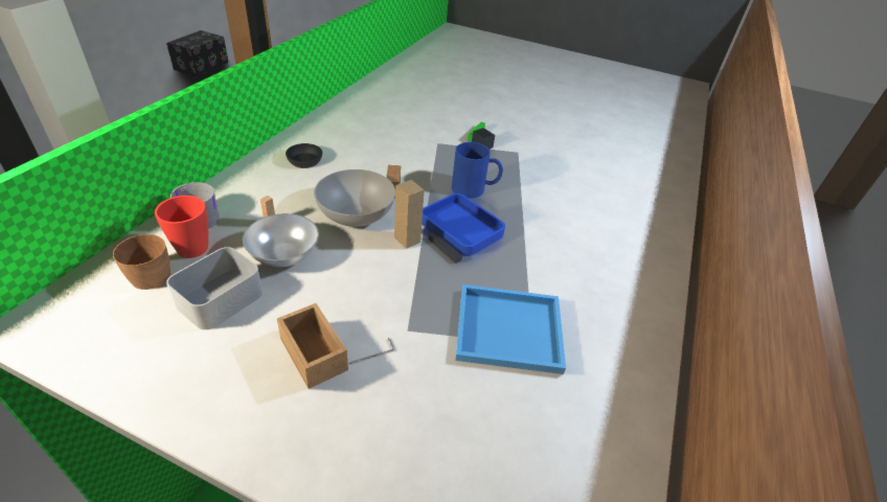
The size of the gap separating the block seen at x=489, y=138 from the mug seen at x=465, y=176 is 147 millimetres.
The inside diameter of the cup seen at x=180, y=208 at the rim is 79 millimetres.
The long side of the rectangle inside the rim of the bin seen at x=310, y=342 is 101 millimetres.
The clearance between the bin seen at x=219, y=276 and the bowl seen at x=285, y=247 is 18 millimetres.
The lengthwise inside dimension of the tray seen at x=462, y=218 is 151 millimetres.
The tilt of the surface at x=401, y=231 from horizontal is 90°.
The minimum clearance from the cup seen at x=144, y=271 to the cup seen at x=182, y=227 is 14 millimetres.
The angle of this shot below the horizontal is 41°.
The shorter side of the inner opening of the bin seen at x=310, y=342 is 54 millimetres.
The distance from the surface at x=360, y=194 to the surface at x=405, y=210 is 210 millimetres.
